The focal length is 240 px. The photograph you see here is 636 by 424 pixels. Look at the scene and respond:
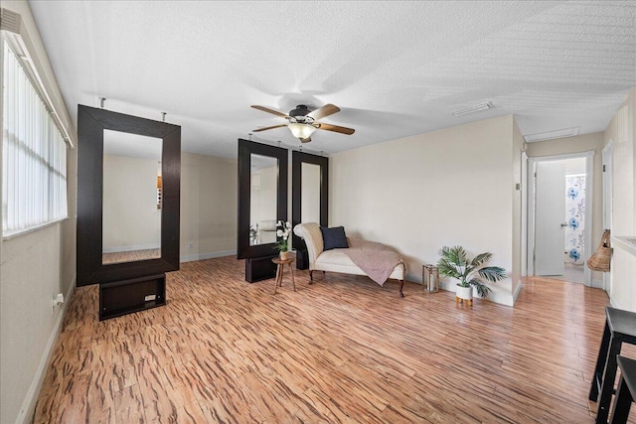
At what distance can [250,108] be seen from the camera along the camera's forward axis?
3027 millimetres

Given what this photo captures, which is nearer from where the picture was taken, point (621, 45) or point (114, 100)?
point (621, 45)

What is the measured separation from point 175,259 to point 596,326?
196 inches

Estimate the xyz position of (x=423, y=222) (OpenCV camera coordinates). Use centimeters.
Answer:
(181, 19, 411)

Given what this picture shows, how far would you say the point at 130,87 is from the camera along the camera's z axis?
8.24ft

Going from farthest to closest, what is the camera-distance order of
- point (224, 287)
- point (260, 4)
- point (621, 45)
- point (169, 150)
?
point (224, 287), point (169, 150), point (621, 45), point (260, 4)

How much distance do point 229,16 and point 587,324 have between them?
14.8 feet

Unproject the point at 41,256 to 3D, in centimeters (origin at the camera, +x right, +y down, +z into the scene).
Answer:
(-220, 36, 191)

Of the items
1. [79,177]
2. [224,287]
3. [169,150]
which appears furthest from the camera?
[224,287]

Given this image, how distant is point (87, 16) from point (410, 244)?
4.57 metres

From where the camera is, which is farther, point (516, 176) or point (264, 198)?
point (264, 198)

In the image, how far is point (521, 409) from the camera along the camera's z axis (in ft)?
5.05

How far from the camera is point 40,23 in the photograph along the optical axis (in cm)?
163

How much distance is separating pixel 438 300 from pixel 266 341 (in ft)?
8.03

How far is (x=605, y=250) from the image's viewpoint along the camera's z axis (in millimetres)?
3305

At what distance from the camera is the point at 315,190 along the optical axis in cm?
555

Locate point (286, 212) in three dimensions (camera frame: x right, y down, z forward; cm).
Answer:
(-61, 2, 464)

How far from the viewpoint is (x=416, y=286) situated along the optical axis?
4.04 m

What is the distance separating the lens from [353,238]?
5.03 m

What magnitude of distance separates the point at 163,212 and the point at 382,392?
3103 millimetres

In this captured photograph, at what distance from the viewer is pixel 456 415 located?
58.9 inches

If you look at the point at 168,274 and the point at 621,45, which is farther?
the point at 168,274

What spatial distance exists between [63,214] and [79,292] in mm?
1477
